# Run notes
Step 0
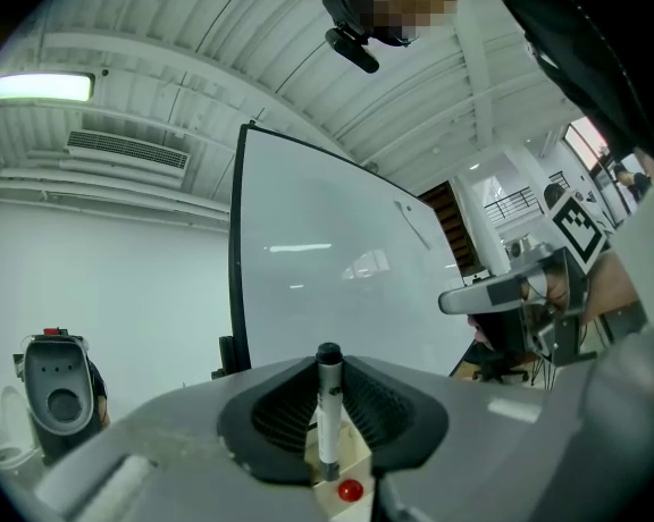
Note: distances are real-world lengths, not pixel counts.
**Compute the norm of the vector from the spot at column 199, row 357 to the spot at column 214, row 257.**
Measured point to point, the spot at column 199, row 357 and the spot at column 214, row 257 are 3.7 ft apart.

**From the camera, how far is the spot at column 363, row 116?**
The spot at column 363, row 116 has a depth from the camera of 4.4 ft.

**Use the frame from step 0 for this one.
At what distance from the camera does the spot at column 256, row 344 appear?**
The range from the camera to the spot at column 256, row 344 is 0.8 ft.

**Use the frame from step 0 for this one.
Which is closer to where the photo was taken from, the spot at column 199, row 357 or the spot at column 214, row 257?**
Measured from the camera, the closer of the spot at column 199, row 357 and the spot at column 214, row 257 is the spot at column 199, row 357.

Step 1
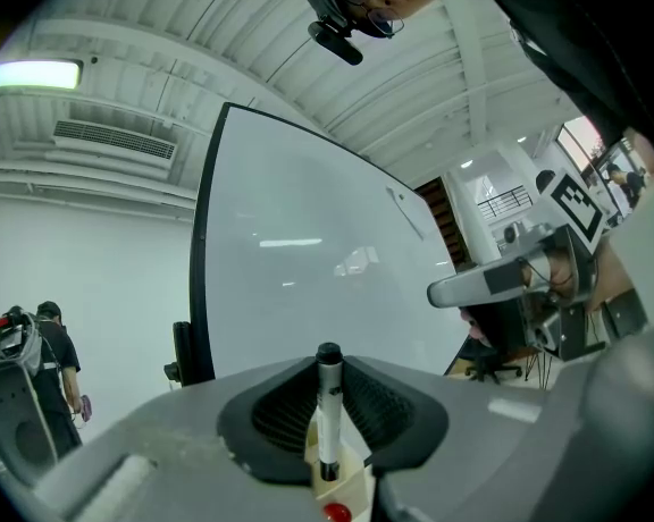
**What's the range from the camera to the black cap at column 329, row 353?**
The picture puts the black cap at column 329, row 353 at a depth of 0.3 ft.

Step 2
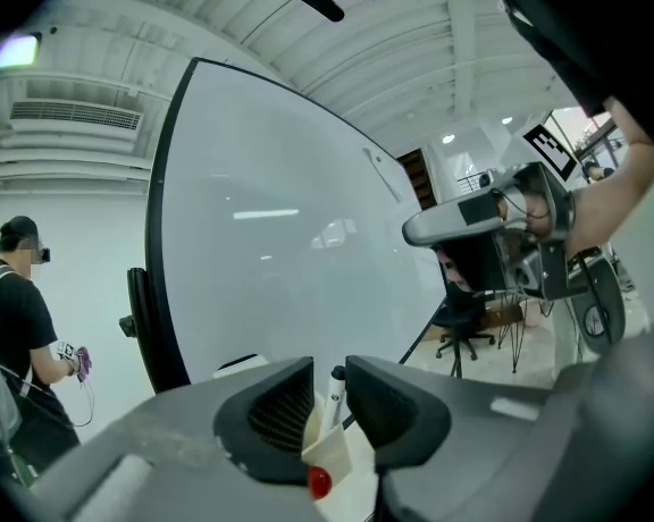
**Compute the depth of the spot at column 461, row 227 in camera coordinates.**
The picture puts the spot at column 461, row 227 at a depth of 0.4 ft.

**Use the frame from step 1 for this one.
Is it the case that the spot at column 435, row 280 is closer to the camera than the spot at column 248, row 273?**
no

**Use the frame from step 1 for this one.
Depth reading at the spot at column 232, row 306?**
Seen from the camera, the spot at column 232, row 306 lies at a depth of 0.7 ft.

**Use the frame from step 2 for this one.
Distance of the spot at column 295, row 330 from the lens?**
The spot at column 295, row 330 is at a depth of 0.8 ft.

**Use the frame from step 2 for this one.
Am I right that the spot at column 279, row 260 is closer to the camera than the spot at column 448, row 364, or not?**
yes

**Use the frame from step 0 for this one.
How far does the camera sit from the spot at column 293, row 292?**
The camera is separated from the spot at column 293, row 292 by 1.0 ft.

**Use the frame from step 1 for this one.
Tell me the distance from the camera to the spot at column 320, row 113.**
The z-distance from the camera to the spot at column 320, row 113 is 4.2 ft.

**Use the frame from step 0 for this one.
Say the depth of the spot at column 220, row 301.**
From the lens, the spot at column 220, row 301 is about 5.5 ft away.

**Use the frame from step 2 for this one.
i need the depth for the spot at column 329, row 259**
The spot at column 329, row 259 lies at roughly 1.1 ft from the camera.

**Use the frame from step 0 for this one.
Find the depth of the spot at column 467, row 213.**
The range from the camera to the spot at column 467, row 213 is 7.9 ft.

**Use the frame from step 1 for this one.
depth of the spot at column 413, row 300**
By my estimate, the spot at column 413, row 300 is 1.6 ft from the camera.

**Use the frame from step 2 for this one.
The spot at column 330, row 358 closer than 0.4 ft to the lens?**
no

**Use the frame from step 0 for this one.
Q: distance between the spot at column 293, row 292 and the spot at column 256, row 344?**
In the real scene, the spot at column 293, row 292 and the spot at column 256, row 344 are separated by 0.4 ft, point to point.

